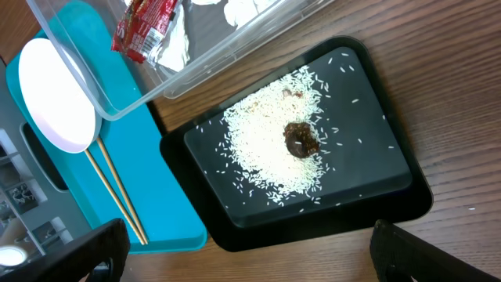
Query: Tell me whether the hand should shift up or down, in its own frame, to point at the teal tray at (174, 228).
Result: down
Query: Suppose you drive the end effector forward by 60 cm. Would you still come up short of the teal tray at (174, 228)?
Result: no
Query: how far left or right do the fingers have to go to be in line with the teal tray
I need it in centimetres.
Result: left: 13.1 cm
